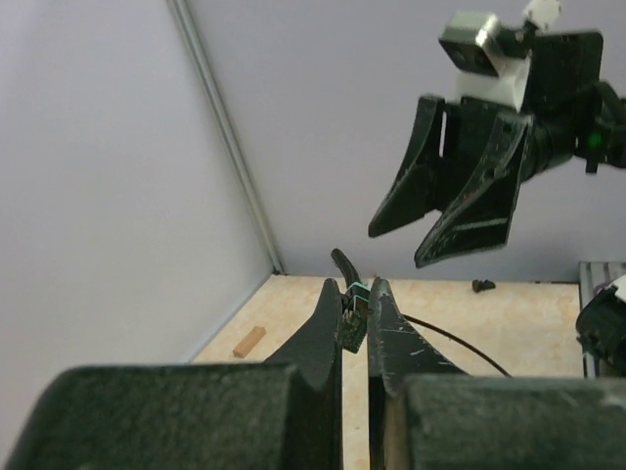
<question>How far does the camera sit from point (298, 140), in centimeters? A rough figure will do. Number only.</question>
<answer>94</answer>
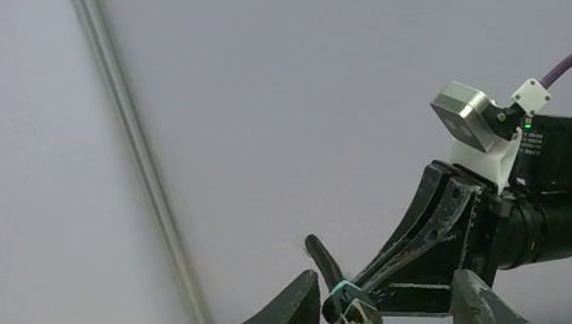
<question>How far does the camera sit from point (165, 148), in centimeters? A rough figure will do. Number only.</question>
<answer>101</answer>
